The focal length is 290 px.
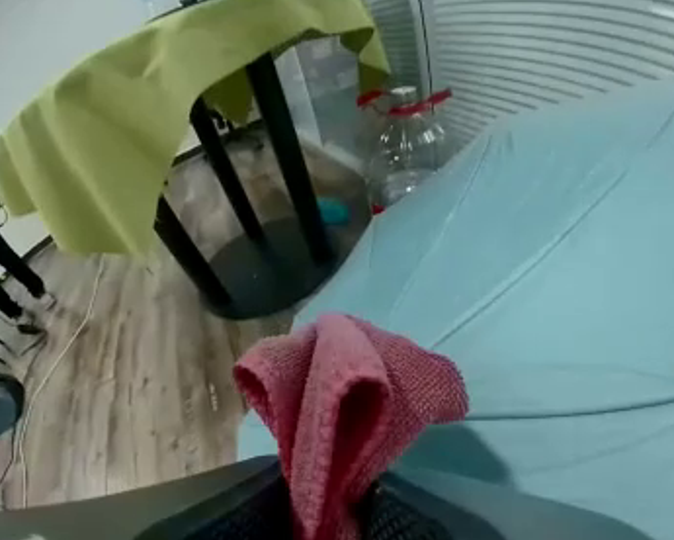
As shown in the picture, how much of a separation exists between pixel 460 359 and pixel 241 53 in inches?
17.77

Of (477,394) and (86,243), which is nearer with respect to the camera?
(477,394)

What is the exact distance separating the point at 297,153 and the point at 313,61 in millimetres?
970

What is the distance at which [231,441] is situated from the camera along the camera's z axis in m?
0.652

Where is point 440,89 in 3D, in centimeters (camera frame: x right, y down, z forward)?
(28.8, -50.7, 75.0)

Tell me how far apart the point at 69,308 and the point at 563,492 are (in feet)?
6.563

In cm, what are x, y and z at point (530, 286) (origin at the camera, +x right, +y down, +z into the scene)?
(11.0, 0.8, 15.2)

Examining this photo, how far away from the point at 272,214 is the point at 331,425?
145.3 cm

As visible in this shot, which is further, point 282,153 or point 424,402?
point 282,153

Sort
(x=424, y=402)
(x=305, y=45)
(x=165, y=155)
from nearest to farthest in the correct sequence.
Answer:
(x=424, y=402) < (x=165, y=155) < (x=305, y=45)

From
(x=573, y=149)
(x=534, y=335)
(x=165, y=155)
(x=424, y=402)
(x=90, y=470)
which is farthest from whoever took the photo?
(x=90, y=470)

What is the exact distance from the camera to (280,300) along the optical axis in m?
0.968

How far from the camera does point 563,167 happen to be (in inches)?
7.57

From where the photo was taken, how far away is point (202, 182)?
82.89 inches

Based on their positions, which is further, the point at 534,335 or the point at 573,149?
the point at 573,149

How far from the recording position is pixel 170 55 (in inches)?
11.93

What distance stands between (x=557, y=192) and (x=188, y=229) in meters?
1.729

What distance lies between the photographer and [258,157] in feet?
7.026

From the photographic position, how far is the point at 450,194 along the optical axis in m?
0.290

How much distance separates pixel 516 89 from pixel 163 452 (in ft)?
4.111

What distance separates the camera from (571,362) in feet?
0.370

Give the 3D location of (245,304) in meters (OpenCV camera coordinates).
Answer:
(-0.319, 0.116, 0.991)

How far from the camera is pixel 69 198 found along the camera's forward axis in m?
0.363
